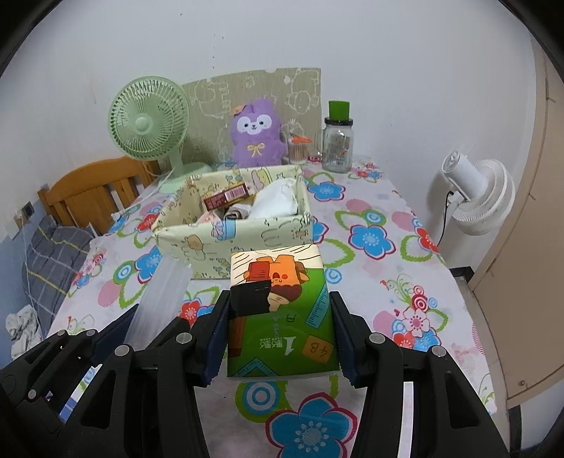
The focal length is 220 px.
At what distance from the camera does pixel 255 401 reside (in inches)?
6.86

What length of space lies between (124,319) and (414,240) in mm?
407

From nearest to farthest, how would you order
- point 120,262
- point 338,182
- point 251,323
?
point 251,323 < point 120,262 < point 338,182

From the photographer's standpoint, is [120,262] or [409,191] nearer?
[120,262]

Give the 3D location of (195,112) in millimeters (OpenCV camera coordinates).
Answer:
(-265, -399, 551)

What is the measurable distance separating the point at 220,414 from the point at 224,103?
705mm

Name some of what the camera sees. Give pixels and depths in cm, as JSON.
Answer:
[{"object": "green illustrated tissue pack", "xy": [280, 317], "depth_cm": 9.7}]

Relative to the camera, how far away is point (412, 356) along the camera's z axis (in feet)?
0.218

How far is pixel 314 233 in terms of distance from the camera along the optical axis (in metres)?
0.362

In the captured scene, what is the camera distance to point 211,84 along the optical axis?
0.492 meters

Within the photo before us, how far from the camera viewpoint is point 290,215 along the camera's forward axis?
282 millimetres

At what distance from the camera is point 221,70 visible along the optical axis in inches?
18.32

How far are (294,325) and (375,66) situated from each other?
0.700 meters

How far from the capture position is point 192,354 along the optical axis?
0.071m

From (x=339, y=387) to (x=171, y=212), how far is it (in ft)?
0.995

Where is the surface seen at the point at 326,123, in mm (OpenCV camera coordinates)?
(113, -292, 474)

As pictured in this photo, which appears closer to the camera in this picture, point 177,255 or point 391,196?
point 177,255

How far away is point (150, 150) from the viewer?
0.417 m
